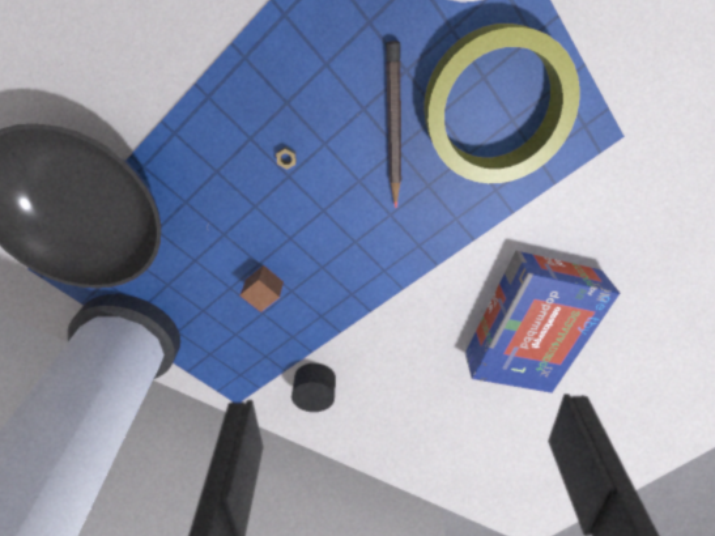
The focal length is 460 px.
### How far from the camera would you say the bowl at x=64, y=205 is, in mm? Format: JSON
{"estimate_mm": 358}

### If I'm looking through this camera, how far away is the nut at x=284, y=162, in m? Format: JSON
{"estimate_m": 0.338}

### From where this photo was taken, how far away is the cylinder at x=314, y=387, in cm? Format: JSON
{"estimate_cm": 43.2}

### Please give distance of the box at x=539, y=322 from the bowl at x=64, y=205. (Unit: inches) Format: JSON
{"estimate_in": 15.0}

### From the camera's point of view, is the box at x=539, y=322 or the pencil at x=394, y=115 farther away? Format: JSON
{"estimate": "box"}

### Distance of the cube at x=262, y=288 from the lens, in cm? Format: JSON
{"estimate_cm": 37.4}

